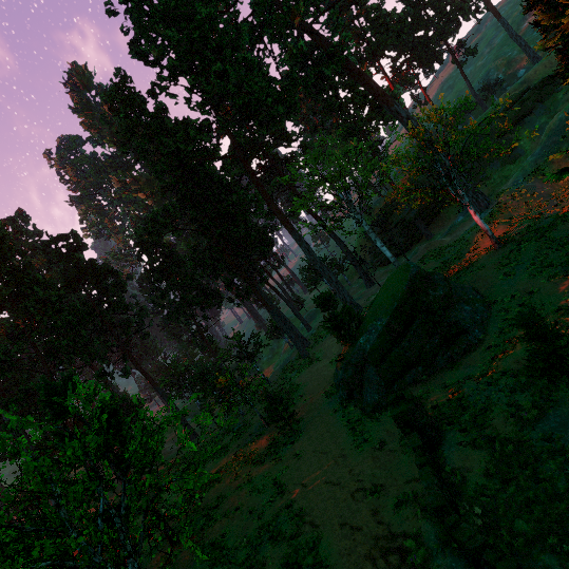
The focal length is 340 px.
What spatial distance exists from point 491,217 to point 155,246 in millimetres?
36364

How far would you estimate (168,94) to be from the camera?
31.1 m

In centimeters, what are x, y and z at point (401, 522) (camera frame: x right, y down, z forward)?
(408, 835, 1180)

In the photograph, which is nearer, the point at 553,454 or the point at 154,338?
the point at 553,454

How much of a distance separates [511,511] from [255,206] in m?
33.3

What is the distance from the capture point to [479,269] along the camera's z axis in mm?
21805

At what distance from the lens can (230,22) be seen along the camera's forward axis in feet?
130

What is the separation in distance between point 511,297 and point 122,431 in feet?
71.7

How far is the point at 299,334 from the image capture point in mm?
37774

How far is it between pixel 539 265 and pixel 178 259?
34.9 meters

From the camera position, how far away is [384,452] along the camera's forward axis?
15.9m

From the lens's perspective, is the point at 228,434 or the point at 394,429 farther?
the point at 228,434

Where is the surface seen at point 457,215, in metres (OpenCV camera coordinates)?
(21.56, -8.49, 43.62)

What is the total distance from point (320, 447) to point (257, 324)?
5425 cm

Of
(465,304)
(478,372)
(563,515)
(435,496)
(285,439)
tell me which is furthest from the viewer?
(285,439)

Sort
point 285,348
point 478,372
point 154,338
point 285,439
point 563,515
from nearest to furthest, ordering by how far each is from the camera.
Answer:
point 563,515, point 478,372, point 285,439, point 285,348, point 154,338

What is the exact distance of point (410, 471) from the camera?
1359 cm

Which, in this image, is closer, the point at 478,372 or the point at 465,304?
the point at 478,372

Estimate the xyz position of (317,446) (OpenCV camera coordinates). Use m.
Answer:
(1.82, 9.26, 19.12)

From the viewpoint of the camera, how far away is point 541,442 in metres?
10.8

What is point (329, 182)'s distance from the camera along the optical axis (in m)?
34.4

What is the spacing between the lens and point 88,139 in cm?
7437

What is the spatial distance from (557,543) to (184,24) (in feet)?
136
